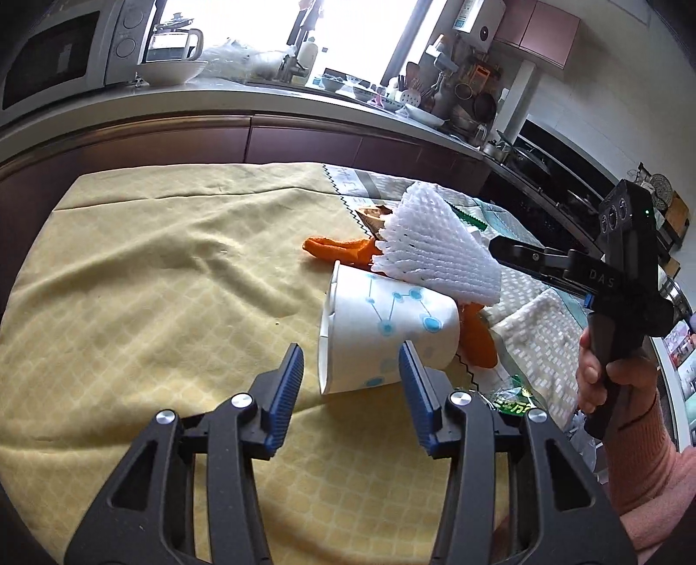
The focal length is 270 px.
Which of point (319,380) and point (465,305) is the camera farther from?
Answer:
point (465,305)
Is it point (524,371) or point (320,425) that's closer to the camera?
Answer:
point (320,425)
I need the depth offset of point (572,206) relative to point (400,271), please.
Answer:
95 centimeters
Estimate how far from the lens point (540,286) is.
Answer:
38 centimeters
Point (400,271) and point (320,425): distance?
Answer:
11 centimeters
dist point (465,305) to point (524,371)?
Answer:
10 centimeters
